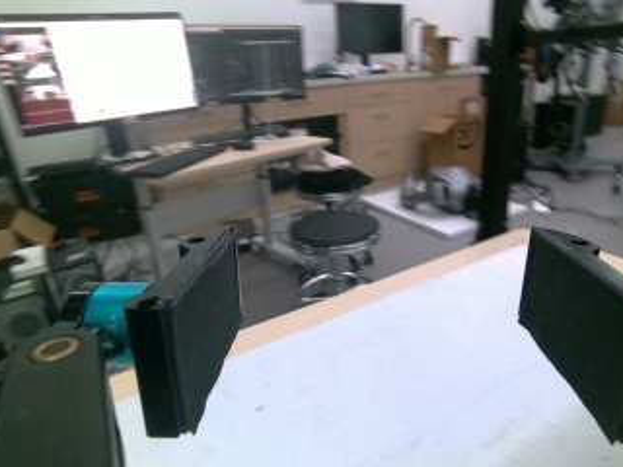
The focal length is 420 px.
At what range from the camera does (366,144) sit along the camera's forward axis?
322.9cm

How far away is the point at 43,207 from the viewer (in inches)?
101.29

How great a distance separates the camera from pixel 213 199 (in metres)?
2.08

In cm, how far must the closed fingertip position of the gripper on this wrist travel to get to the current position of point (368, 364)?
36.9

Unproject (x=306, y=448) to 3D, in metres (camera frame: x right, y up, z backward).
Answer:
(-0.004, -0.185, -0.363)

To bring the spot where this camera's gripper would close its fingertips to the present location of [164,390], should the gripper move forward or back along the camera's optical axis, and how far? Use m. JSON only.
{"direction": "back", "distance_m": 0.040}

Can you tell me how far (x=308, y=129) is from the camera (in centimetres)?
299.3

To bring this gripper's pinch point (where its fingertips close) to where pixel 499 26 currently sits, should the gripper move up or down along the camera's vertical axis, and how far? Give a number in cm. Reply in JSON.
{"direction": "up", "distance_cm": 66.9}

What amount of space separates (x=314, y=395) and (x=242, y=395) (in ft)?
0.24

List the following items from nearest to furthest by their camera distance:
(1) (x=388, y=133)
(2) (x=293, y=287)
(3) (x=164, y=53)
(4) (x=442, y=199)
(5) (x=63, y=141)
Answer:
1. (3) (x=164, y=53)
2. (2) (x=293, y=287)
3. (4) (x=442, y=199)
4. (5) (x=63, y=141)
5. (1) (x=388, y=133)

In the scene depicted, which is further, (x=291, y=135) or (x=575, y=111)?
(x=575, y=111)

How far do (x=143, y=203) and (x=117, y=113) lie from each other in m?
0.37

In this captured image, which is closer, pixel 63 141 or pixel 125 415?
pixel 125 415

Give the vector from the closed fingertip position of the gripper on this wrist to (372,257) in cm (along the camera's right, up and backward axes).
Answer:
(30.6, -11.9, -207.9)

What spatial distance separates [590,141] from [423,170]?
1.74 metres

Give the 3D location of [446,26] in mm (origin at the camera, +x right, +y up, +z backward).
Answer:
(1264, 1932, -3835)

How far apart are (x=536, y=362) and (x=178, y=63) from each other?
1.71 meters

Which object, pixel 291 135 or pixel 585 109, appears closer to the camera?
pixel 291 135

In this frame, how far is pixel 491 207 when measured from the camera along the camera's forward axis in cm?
152.0

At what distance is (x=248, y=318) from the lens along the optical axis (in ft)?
5.88

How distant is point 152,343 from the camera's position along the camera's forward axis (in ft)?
0.23

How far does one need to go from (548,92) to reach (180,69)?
339.0cm

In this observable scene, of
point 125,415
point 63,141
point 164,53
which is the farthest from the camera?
point 63,141

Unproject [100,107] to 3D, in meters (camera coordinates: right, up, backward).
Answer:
(-0.767, 0.459, -1.592)

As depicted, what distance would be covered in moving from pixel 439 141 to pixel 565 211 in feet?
3.42

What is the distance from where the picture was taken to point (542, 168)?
3.46 metres

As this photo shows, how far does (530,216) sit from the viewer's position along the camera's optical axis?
249.3cm
